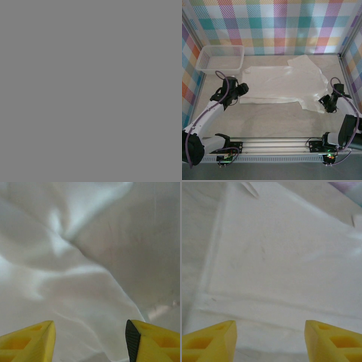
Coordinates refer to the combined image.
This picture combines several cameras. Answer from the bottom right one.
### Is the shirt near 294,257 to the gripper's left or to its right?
right

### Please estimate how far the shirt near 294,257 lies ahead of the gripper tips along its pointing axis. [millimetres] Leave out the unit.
229

